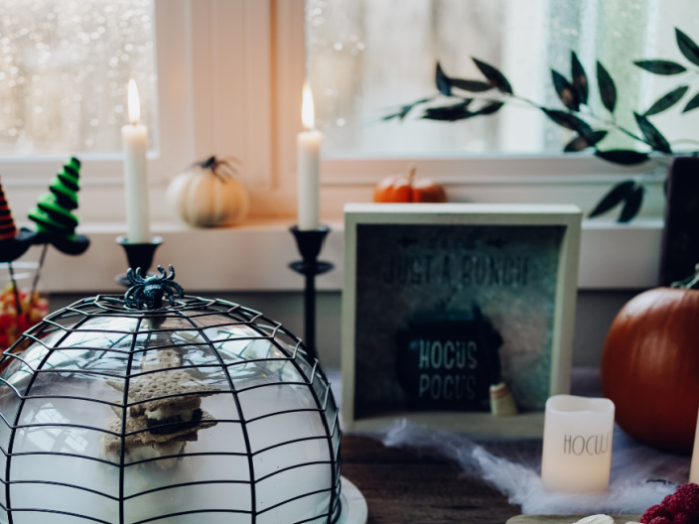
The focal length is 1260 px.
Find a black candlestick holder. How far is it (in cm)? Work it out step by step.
Position in the image: (309, 275)
Edge pixels: (309, 352), (310, 228)
Apparent span = √((310 − 309)² + (352 − 228)²) = 124 px
Actual span ≈ 12.1 cm
Depth = focal length × actual span ÷ apparent span = 1260 × 12.1 ÷ 124 = 123.0 cm
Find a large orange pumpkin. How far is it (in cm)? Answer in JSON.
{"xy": [684, 361], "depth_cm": 110.7}
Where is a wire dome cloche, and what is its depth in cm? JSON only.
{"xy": [157, 456], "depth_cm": 89.1}
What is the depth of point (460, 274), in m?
1.221
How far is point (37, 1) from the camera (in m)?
1.403
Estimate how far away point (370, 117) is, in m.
1.409
